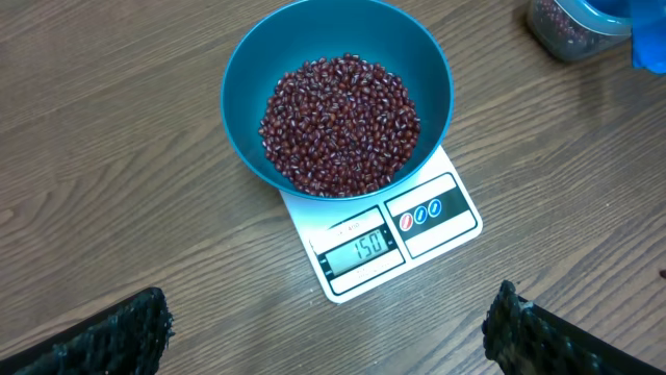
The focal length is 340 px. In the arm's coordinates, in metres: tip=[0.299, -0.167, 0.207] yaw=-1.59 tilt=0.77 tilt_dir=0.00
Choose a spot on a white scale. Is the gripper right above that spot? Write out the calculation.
White scale: at (373, 235)
Where the gripper would land: (338, 302)
Gap right in the image ≈ 0.029 m
Gap up in the image ≈ 0.055 m
Image right, in the arm's axes = (cos(yaw), sin(yaw)) = (cos(-1.59), sin(-1.59)) = (-0.019, -1.000)
Image up, in the arm's axes = (-sin(yaw), cos(yaw)) = (1.000, -0.019)
Move = gap right × image right + gap up × image up = 0.029 × (-0.019, -1.000) + 0.055 × (1.000, -0.019) = (0.054, -0.030) m
Target = tip + move = (0.299, -0.167) + (0.054, -0.030) = (0.353, -0.197) m
Length of the move = √(0.054² + (-0.030)²) = 0.062 m
Lined up (within 0.02 m)? 0.062 ≥ 0.02, so no
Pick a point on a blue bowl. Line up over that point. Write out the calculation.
Blue bowl: at (313, 29)
Where the gripper would land: (338, 302)
Gap right in the image ≈ -0.021 m
Gap up in the image ≈ 0.220 m
Image right, in the arm's axes = (cos(yaw), sin(yaw)) = (cos(-1.59), sin(-1.59)) = (-0.019, -1.000)
Image up, in the arm's axes = (-sin(yaw), cos(yaw)) = (1.000, -0.019)
Move = gap right × image right + gap up × image up = -0.021 × (-0.019, -1.000) + 0.220 × (1.000, -0.019) = (0.220, 0.017) m
Target = tip + move = (0.299, -0.167) + (0.220, 0.017) = (0.519, -0.150) m
Length of the move = √(0.220² + 0.017²) = 0.221 m
Lined up before moving (within 0.02 m)? 0.221 ≥ 0.02, so no
